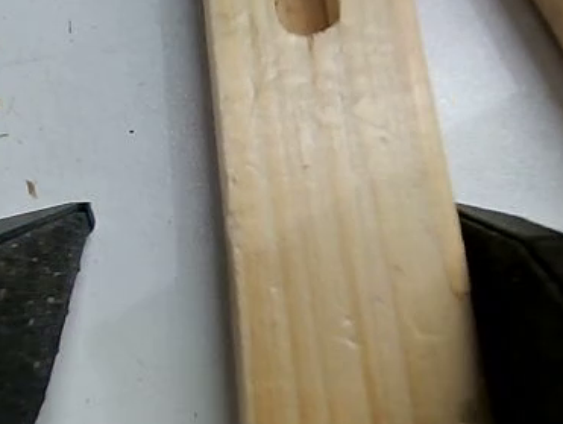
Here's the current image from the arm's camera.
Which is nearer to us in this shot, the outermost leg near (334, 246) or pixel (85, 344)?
outermost leg near (334, 246)
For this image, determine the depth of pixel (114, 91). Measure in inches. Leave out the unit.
4.2
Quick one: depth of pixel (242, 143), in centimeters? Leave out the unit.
8.4
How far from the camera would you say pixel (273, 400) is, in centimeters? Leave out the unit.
7.3
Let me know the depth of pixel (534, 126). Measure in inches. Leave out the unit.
4.4
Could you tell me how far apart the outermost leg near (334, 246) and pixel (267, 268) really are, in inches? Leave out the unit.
0.4
